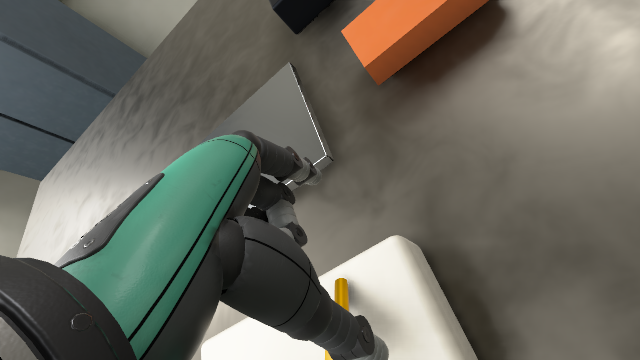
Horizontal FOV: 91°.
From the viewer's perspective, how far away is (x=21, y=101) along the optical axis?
1.616 meters

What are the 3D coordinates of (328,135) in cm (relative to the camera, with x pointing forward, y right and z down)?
(35.5, 1.0, -5.0)

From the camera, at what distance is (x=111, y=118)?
2.894 ft

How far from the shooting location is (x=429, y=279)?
0.211 metres

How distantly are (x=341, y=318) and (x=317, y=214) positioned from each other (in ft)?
0.637

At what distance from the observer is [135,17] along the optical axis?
6.686ft

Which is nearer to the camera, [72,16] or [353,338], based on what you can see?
[353,338]

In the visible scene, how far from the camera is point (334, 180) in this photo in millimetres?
326

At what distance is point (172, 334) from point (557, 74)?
0.959 feet

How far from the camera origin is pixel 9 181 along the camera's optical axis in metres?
2.288

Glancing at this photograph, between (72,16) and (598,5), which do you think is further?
(72,16)

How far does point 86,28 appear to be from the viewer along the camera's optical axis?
185.2 centimetres

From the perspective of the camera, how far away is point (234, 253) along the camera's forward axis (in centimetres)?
9.4

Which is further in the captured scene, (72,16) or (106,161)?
(72,16)

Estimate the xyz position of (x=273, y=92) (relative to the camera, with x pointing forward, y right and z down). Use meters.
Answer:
(0.424, -0.063, -0.118)

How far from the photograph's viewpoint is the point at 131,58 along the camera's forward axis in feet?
6.675

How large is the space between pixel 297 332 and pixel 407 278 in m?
0.108

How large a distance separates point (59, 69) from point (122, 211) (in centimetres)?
199.9

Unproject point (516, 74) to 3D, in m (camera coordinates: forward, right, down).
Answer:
(0.254, 0.159, -0.086)

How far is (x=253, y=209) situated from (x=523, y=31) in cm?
26.6

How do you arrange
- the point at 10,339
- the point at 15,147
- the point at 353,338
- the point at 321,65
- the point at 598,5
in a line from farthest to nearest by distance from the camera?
the point at 15,147
the point at 321,65
the point at 598,5
the point at 353,338
the point at 10,339

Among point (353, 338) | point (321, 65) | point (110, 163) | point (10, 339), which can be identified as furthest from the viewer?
point (110, 163)

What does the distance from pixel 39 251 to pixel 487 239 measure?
106.2 centimetres
